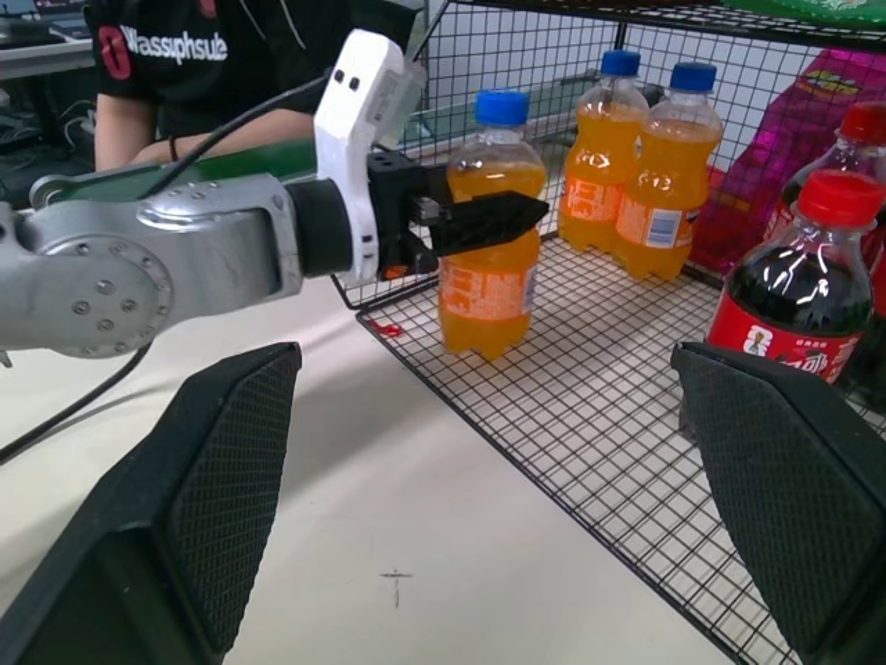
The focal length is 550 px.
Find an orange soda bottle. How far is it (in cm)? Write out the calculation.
Pixel: (666, 193)
Edge pixels: (642, 278), (701, 64)
Size in pixels = √((701 − 642)² + (278 − 64)²) = 222 px
Actual size ≈ 15.8 cm
Distance = focal length × actual size / size in pixels = 550 × 15.8 / 222 = 39.1 cm
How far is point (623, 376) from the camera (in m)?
0.361
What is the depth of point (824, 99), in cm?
43.4
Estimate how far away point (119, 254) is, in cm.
20.4
